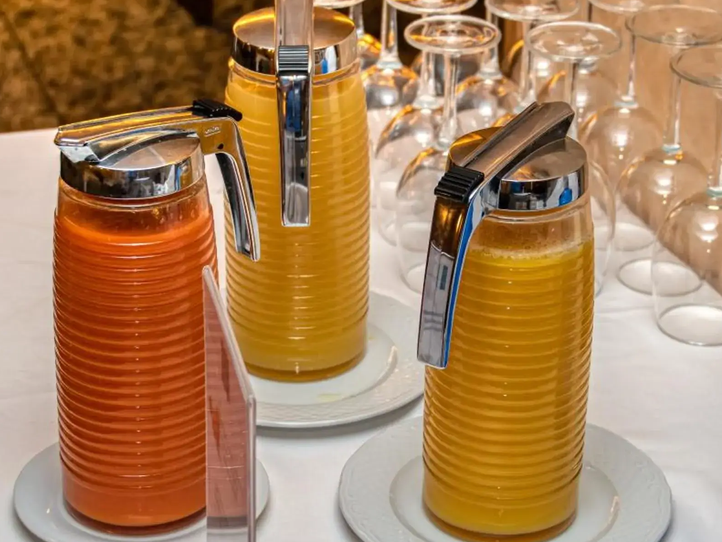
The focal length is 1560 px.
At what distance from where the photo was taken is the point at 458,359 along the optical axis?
2.94 ft

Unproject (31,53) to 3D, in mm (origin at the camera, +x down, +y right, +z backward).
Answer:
(-539, -819, -3891)

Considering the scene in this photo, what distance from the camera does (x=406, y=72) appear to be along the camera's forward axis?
145 centimetres

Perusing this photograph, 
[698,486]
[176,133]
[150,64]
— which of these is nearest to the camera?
[176,133]

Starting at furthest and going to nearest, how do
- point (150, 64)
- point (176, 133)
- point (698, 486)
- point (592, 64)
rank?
point (150, 64) > point (592, 64) > point (698, 486) > point (176, 133)

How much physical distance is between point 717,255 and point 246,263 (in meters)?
0.41

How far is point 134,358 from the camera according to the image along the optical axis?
35.0 inches

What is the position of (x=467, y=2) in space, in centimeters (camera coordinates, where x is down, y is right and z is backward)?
(-22, 9, -128)

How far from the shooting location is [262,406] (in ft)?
3.54

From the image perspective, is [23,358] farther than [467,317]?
Yes

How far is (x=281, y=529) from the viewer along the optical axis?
38.1 inches

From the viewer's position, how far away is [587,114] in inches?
57.3

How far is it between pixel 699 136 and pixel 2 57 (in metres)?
2.77

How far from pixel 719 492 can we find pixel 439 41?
1.33 feet

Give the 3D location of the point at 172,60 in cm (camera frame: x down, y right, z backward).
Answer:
(-52, -46, -384)

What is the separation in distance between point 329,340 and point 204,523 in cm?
20

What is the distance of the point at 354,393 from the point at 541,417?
0.23 metres

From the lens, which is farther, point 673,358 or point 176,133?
point 673,358

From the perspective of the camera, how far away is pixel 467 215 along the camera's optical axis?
806mm

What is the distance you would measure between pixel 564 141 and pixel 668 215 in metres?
0.39

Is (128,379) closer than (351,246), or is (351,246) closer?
(128,379)

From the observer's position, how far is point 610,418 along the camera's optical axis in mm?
1102

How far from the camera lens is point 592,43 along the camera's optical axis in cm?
119
